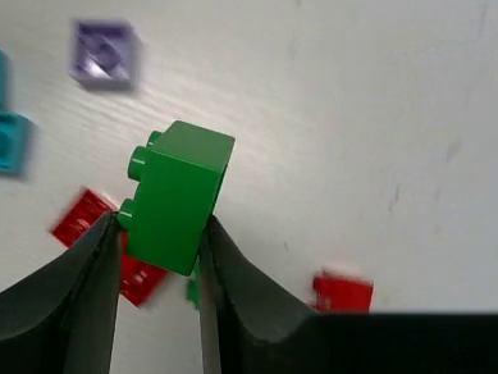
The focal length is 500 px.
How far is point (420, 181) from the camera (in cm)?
27.2
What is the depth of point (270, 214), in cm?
27.5
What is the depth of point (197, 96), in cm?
28.1
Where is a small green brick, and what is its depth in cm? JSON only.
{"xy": [179, 168], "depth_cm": 12.7}
